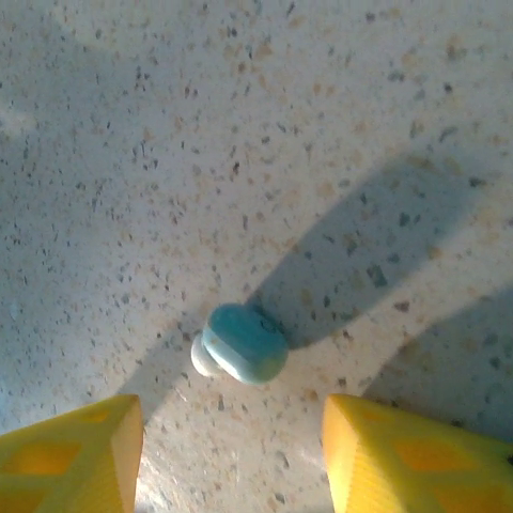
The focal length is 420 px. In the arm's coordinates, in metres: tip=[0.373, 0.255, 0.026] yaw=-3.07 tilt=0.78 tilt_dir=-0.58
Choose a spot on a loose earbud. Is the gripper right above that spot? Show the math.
Loose earbud: at (243, 345)
Spot straight below the gripper: (269, 397)
Offset right in the picture: about 0.001 m
Offset up in the picture: about 0.016 m
Picture right, in the arm's axes = (cos(yaw), sin(yaw)) = (cos(-3.07), sin(-3.07)) = (-0.997, -0.072)
Picture up, in the arm's axes = (-sin(yaw), cos(yaw)) = (0.072, -0.997)
Move = offset right * picture right + offset up * picture up = 0.001 * (-0.997, -0.072) + 0.016 * (0.072, -0.997) = (0.000, -0.016) m
New position = tip + move = (0.373, 0.255) + (0.000, -0.016) = (0.373, 0.239) m
Length of the move = sqrt(0.000^2 + (-0.016)^2) = 0.016 m
Lined up (within 0.02 m)? 0.016 < 0.02, so yes
